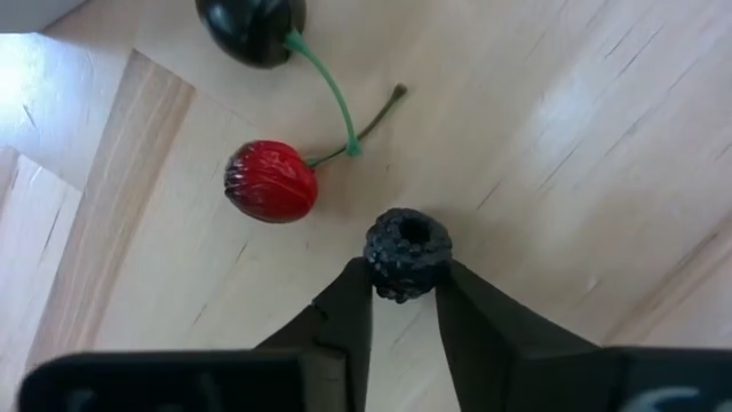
If the blackberry tows the dark cherry at 249,24 behind it, which way is the pair heading in the image, right or left?
Answer: right
If y grows downward from the top of the photo, does the blackberry have a smaller y than the dark cherry at 249,24?
Answer: no
Which direction, right or left, must x grow across the image so that the dark cherry at 249,24 gets a smaller x than the blackberry?
Answer: right
If the photo is revealed on screen with an upward wipe, which of the blackberry or the red cherry at 270,183 shows up first?
Answer: the blackberry
